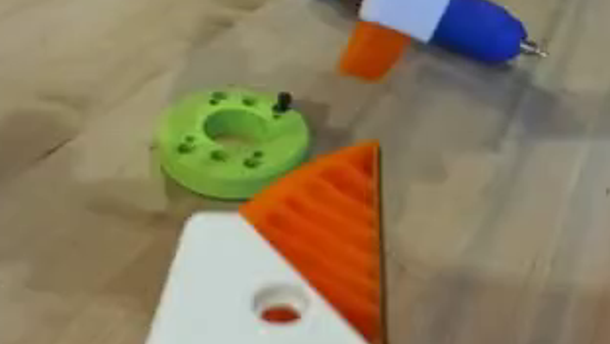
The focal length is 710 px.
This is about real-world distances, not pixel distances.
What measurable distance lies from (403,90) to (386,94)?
0.053 feet

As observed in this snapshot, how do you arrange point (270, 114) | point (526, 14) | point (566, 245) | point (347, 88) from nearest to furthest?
point (566, 245), point (270, 114), point (347, 88), point (526, 14)

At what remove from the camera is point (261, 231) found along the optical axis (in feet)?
0.429

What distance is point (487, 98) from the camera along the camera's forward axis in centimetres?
52.2

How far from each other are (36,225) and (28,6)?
9.30 inches

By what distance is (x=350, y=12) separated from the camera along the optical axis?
1.978 feet

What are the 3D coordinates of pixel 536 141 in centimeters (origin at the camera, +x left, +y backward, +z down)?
(-16.2, -48.4, -2.1)

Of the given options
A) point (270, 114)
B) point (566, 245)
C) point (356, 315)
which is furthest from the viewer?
point (270, 114)

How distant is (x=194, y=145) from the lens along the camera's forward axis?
41.2 cm

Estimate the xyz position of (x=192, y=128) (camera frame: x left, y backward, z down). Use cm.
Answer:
(6.5, -42.4, -2.6)

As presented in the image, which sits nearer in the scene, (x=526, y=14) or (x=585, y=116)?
(x=585, y=116)

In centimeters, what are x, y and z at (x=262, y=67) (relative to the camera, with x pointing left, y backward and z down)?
(3.0, -51.9, -7.6)

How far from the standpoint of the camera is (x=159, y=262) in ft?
1.212

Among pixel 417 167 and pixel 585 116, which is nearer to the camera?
pixel 417 167

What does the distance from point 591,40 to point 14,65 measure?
1.540 ft

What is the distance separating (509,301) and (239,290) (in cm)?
28.6

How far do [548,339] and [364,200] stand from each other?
248 mm

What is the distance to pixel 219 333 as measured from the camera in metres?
0.106

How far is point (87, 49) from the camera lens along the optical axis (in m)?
0.512

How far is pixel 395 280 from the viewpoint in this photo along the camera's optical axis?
0.375 metres

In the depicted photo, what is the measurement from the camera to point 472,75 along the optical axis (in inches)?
21.43

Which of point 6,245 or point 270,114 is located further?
point 270,114

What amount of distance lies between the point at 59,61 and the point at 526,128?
328mm
